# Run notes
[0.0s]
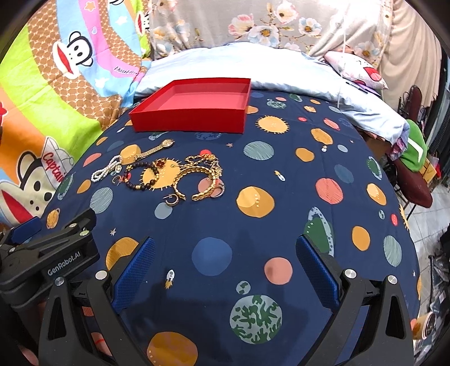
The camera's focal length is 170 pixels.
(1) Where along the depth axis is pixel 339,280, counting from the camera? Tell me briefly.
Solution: Approximately 6.3 cm.
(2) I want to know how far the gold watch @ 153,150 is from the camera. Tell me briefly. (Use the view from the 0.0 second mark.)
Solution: 28.9 cm or so.
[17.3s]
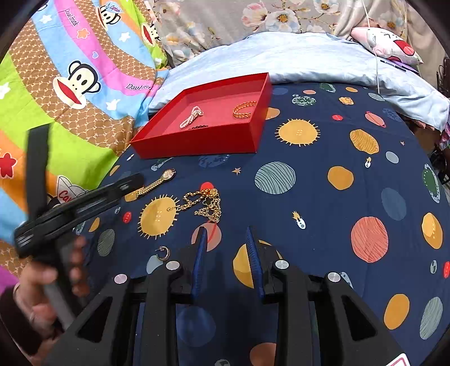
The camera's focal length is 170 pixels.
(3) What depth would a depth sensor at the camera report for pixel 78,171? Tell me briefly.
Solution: Maybe 30.2 cm.
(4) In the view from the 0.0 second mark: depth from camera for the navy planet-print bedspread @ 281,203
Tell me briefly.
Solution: Roughly 21.4 cm.
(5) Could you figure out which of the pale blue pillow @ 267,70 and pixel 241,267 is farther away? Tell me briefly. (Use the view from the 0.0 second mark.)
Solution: The pale blue pillow @ 267,70 is the farther one.
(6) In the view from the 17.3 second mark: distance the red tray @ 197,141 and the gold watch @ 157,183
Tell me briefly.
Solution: Around 9.2 cm.
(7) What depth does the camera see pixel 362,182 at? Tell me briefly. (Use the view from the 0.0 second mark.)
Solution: Pixel 362,182 sits about 23.3 cm away.
